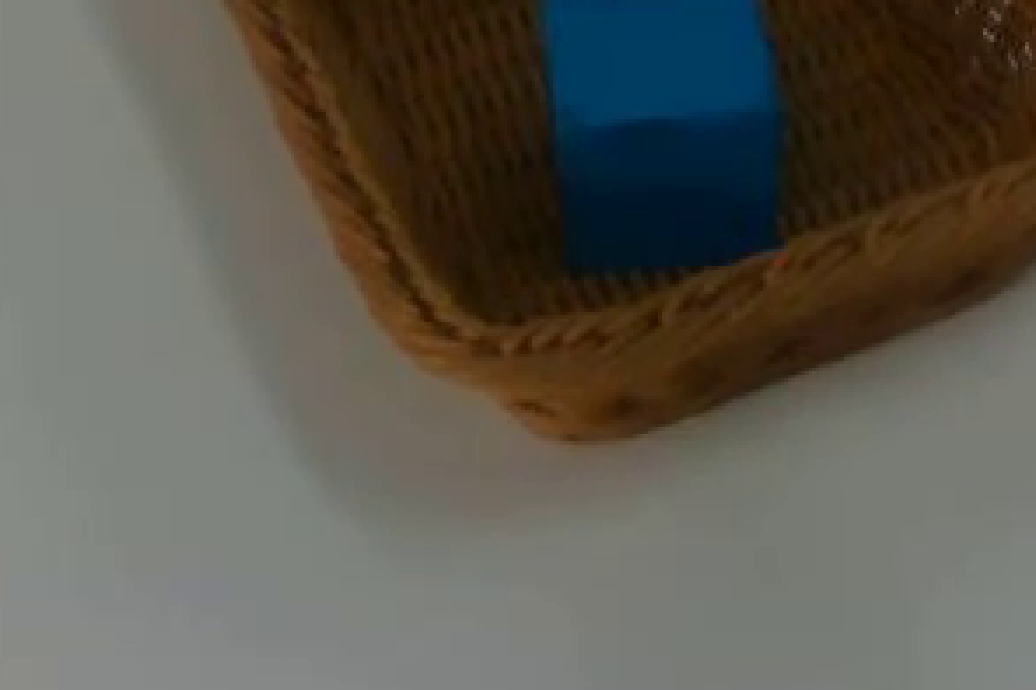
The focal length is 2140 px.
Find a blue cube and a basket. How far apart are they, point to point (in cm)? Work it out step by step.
Blue cube: at (659, 57), depth ≈ 48.4 cm
Basket: at (1002, 64), depth ≈ 52.8 cm
Difference in the image plane ≈ 8.7 cm
Depth difference = 52.8 - 48.4 = 4.4 cm
Total distance = sqrt(difference in the image plane^2 + depth difference^2) = sqrt(8.7^2 + 4.4^2) = 9.7 cm
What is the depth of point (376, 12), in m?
0.576
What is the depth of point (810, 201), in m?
0.521
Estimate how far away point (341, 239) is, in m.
0.458
